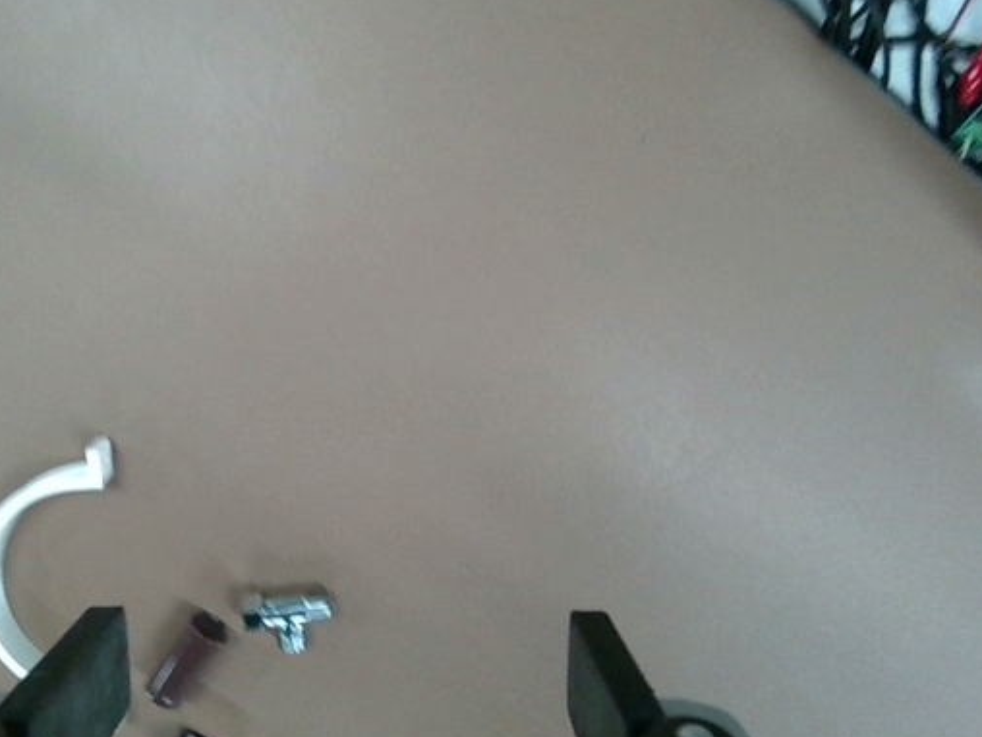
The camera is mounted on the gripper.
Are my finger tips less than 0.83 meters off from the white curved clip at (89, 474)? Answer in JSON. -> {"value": true}
